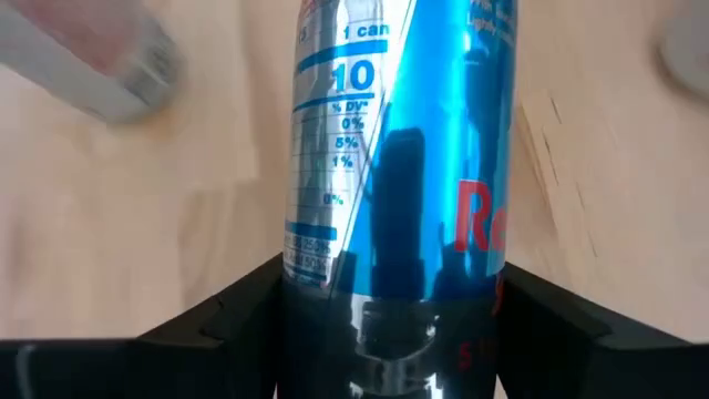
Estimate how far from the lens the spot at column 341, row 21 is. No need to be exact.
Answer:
3 inches
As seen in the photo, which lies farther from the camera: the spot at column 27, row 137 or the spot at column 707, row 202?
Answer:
the spot at column 27, row 137
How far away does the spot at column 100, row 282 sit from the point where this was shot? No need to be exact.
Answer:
7 inches
